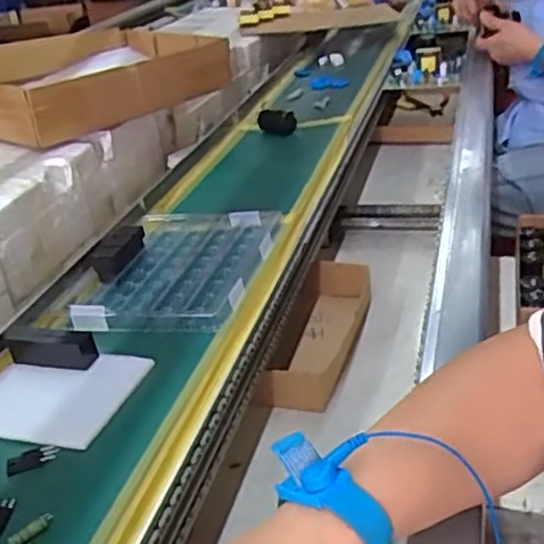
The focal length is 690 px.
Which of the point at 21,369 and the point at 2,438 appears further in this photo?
the point at 21,369

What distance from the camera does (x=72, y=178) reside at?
0.863 meters

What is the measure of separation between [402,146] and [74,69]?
1.880 ft

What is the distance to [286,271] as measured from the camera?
0.691 m

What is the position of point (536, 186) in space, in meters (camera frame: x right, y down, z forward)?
(0.466, -0.146, 1.246)

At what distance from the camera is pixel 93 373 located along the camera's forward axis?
1.798ft

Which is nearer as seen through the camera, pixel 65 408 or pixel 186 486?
pixel 186 486

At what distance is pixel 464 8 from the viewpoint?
1406 mm

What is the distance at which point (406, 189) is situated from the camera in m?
1.091

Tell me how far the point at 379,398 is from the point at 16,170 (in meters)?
0.500

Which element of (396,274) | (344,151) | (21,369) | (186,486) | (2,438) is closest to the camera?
(186,486)

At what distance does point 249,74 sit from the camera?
1.465 meters

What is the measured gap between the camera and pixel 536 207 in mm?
1248

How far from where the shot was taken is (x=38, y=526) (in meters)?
0.403

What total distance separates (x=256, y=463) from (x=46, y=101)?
1.718 ft

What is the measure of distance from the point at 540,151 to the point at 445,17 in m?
0.550

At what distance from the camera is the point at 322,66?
4.661ft

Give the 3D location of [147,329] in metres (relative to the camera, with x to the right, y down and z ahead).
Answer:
(-0.109, 0.052, 0.598)

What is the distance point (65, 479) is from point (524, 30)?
3.631 ft

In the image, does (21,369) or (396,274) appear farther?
(396,274)

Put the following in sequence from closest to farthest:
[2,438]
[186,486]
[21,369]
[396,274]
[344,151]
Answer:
[186,486] < [2,438] < [21,369] < [396,274] < [344,151]

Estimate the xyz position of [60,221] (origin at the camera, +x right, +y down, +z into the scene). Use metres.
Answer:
(-0.254, -0.057, 0.843)

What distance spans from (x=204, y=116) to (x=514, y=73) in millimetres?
568
